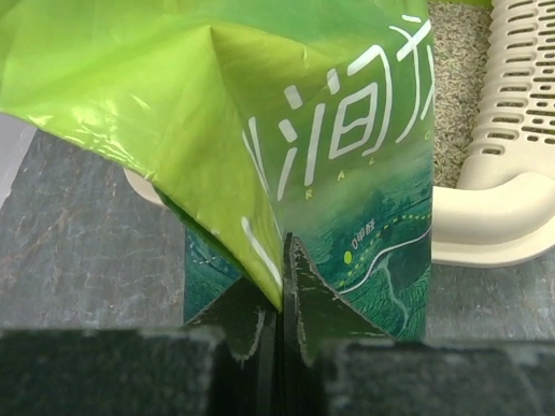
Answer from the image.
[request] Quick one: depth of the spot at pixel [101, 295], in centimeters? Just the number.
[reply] 45.6
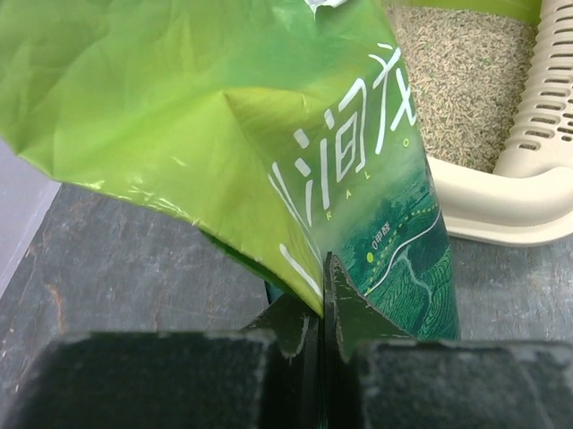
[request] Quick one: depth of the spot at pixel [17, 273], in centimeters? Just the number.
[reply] 49.8
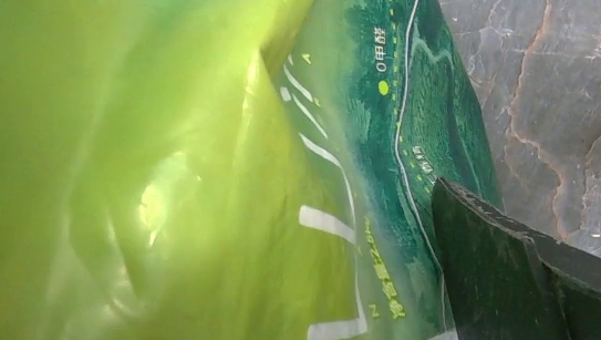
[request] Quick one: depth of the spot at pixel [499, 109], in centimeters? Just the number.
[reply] 27.4
